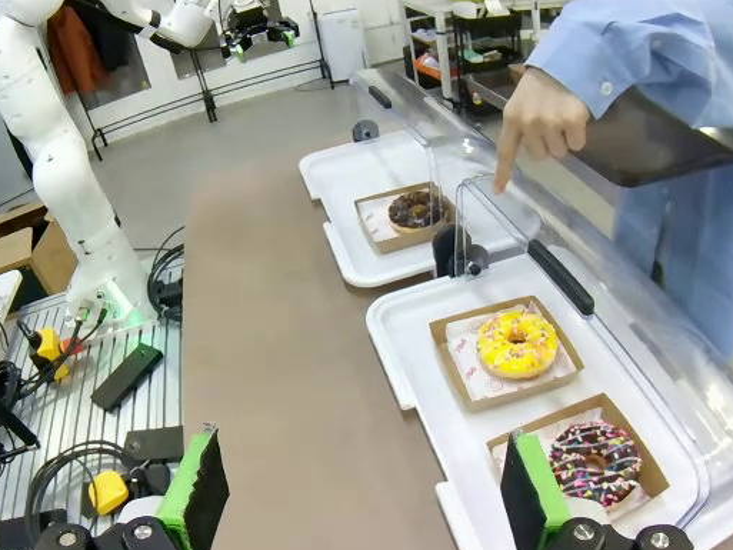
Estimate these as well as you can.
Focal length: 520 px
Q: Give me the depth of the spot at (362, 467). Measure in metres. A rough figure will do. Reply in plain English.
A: The spot at (362, 467) appears at a camera distance of 0.52 metres.
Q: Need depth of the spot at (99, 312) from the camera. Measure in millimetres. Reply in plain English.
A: The camera is separated from the spot at (99, 312) by 942 millimetres.
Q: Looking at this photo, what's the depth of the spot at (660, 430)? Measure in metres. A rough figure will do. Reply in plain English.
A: From where the picture was taken, the spot at (660, 430) is about 0.47 metres away.
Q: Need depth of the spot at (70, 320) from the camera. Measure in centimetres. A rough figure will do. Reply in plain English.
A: The camera sees the spot at (70, 320) at a depth of 100 centimetres.
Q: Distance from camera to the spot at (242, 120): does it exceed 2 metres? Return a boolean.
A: true
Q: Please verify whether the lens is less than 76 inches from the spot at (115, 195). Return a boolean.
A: false
